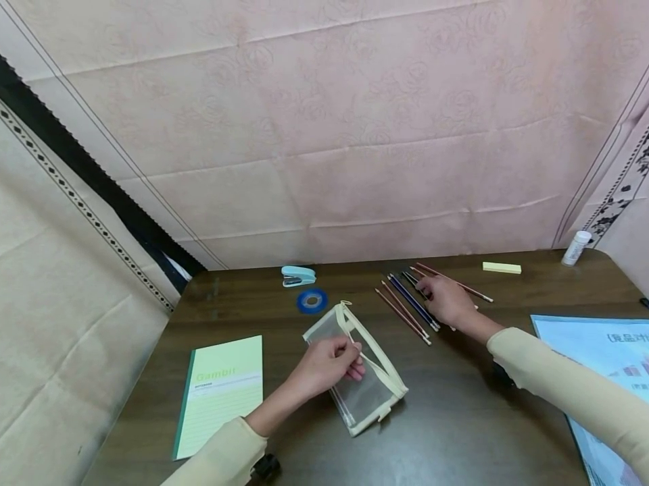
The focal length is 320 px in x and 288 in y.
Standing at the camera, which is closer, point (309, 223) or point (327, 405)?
point (327, 405)

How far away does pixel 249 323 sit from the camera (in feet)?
2.294

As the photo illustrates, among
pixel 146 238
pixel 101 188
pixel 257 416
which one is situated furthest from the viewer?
pixel 146 238

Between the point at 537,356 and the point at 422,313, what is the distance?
0.772 feet

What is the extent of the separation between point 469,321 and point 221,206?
1.689ft

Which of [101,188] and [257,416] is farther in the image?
[101,188]

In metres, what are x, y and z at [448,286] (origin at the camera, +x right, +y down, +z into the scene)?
(0.231, 0.090, 0.585)

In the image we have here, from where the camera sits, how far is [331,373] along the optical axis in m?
0.455

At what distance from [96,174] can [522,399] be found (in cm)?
83.3

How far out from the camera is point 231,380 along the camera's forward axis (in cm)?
60.8

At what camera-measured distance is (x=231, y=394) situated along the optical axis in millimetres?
587

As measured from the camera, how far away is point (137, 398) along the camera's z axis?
0.611m

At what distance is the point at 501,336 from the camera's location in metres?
0.466

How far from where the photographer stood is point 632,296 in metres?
0.611

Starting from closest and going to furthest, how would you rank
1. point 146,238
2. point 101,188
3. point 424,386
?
point 424,386 → point 101,188 → point 146,238

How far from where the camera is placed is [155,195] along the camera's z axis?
624 mm

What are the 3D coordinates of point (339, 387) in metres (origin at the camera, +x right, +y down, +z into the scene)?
(0.026, 0.270, 0.538)

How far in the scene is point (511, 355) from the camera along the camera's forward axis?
1.481ft

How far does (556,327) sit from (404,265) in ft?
1.070

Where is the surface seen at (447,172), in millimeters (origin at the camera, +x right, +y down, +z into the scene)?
(218, -139, 558)

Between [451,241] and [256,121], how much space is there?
0.498 metres

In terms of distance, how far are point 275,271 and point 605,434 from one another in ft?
2.198
